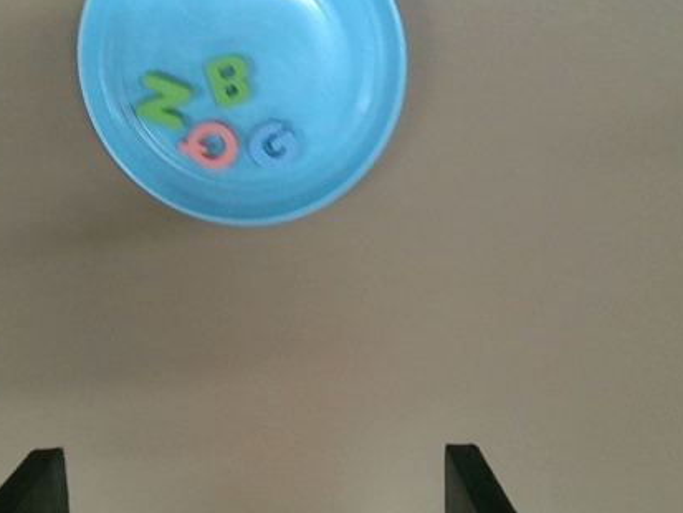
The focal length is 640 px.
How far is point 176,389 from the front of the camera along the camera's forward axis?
1.650ft

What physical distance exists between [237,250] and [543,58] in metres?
0.241

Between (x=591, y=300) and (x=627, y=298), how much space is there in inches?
1.06

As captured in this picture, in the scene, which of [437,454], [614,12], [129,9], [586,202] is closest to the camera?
[129,9]

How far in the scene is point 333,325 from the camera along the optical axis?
48.5 cm

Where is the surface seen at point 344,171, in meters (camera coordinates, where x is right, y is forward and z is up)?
(0.002, 0.413, 0.055)

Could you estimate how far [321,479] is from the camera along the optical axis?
0.547 meters

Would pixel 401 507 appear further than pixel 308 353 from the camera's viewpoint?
Yes

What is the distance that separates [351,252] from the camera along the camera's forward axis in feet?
1.512

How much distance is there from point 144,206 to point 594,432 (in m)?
0.400

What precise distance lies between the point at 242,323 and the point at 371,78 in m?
0.204

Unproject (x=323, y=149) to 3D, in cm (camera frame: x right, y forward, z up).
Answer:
(-1.2, 42.3, 7.1)

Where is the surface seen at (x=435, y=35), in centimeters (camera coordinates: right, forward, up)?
(5.9, 40.0, 13.9)

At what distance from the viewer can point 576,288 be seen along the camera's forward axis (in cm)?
48.3

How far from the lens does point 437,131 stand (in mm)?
427

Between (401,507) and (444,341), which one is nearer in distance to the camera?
(444,341)

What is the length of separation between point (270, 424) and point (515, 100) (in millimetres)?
309

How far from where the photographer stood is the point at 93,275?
45.8cm

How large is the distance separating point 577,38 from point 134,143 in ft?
0.951

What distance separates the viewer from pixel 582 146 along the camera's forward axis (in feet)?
1.433

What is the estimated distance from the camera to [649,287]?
0.486 meters

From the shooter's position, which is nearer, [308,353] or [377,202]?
[377,202]

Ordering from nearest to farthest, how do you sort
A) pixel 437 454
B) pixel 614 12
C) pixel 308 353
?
pixel 614 12 < pixel 308 353 < pixel 437 454
